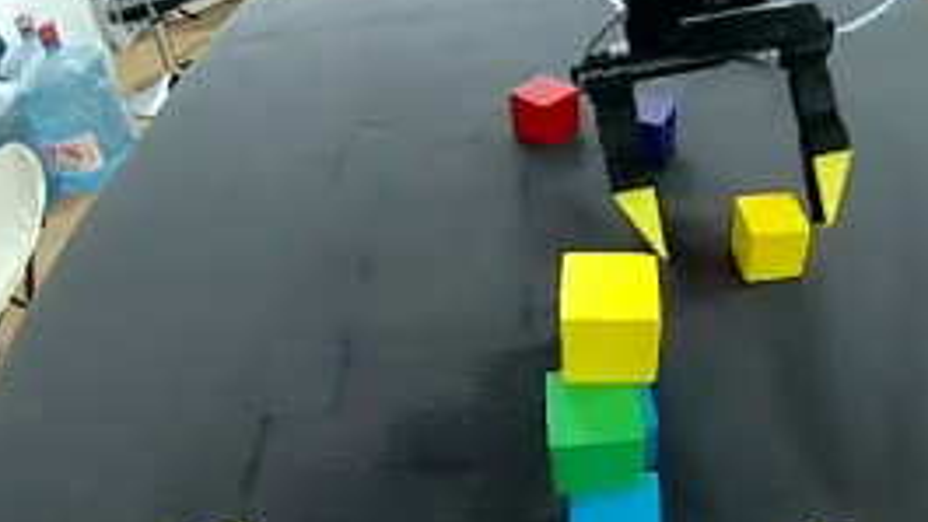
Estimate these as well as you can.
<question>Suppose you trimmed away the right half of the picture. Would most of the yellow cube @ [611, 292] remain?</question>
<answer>no</answer>
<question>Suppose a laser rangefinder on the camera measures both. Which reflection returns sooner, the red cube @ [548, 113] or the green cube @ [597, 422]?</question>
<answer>the green cube</answer>
